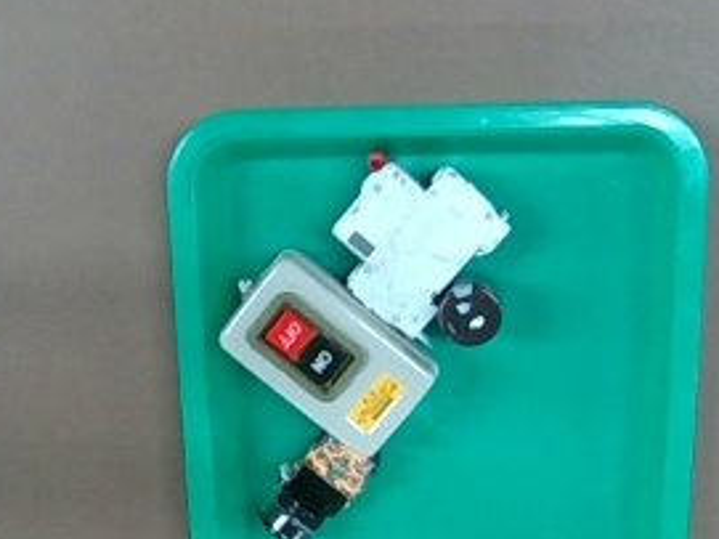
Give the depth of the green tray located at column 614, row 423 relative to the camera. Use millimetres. Roughly 545 mm
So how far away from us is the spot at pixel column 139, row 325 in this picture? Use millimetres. Roughly 557 mm
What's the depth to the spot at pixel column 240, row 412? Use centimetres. Roughly 55.2 cm
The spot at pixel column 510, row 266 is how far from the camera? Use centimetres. Roughly 53.8 cm
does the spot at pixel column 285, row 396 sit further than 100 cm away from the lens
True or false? False
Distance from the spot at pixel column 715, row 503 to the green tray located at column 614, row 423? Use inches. Roughly 2.9 in
